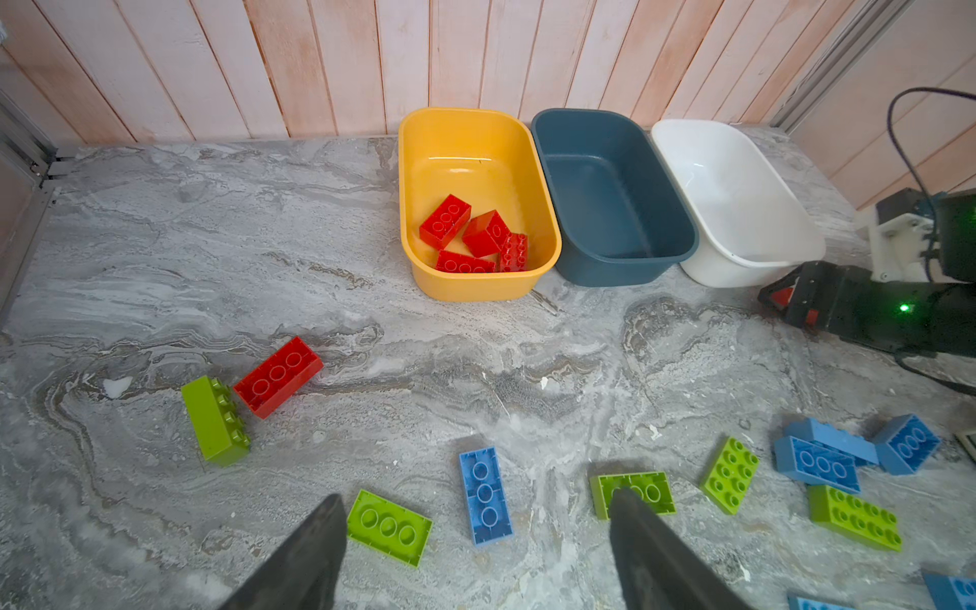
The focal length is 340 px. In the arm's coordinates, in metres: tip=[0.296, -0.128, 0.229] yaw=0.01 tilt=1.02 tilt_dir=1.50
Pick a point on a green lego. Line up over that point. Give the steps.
Green lego: at (218, 426)
Where the gripper would land: (446, 524)
Offset right in the picture ≈ -0.179 m
Offset up in the picture ≈ 0.060 m
Picture right, in the arm's axes = (cos(yaw), sin(yaw)) = (cos(0.01), sin(0.01)) = (1.000, 0.010)
Picture up, in the arm's axes = (-sin(yaw), cos(yaw)) = (-0.010, 1.000)
Move = offset right · picture right + offset up · picture up = -0.179 · (1.000, 0.010) + 0.060 · (-0.010, 1.000) = (-0.180, 0.058) m
Target = tip + move = (0.296, -0.128) + (-0.180, 0.058) = (0.116, -0.070) m
Distance to move = √((-0.180)² + 0.058²) = 0.189 m
Already lined up (within 0.02 m)? 0.189 ≥ 0.02, so no
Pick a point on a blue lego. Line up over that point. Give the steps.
Blue lego: at (479, 462)
Where the gripper would land: (446, 524)
Offset right in the picture ≈ 0.024 m
Offset up in the picture ≈ 0.041 m
Picture right, in the arm's axes = (cos(yaw), sin(yaw)) = (cos(0.01), sin(0.01)) = (1.000, 0.010)
Picture up, in the arm's axes = (-sin(yaw), cos(yaw)) = (-0.010, 1.000)
Move = offset right · picture right + offset up · picture up = 0.024 · (1.000, 0.010) + 0.041 · (-0.010, 1.000) = (0.024, 0.041) m
Target = tip + move = (0.296, -0.128) + (0.024, 0.041) = (0.320, -0.087) m
Distance to move = √(0.024² + 0.041²) = 0.048 m
Already lined up (within 0.02 m)? 0.048 ≥ 0.02, so no
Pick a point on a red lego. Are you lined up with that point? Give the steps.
Red lego: at (286, 371)
Where the gripper would land: (446, 524)
Offset right in the picture ≈ -0.147 m
Offset up in the picture ≈ 0.108 m
Picture right, in the arm's axes = (cos(yaw), sin(yaw)) = (cos(0.01), sin(0.01)) = (1.000, 0.010)
Picture up, in the arm's axes = (-sin(yaw), cos(yaw)) = (-0.010, 1.000)
Move = offset right · picture right + offset up · picture up = -0.147 · (1.000, 0.010) + 0.108 · (-0.010, 1.000) = (-0.148, 0.107) m
Target = tip + move = (0.296, -0.128) + (-0.148, 0.107) = (0.148, -0.021) m
Distance to move = √((-0.148)² + 0.107²) = 0.183 m
Lined up (within 0.02 m)? 0.183 ≥ 0.02, so no
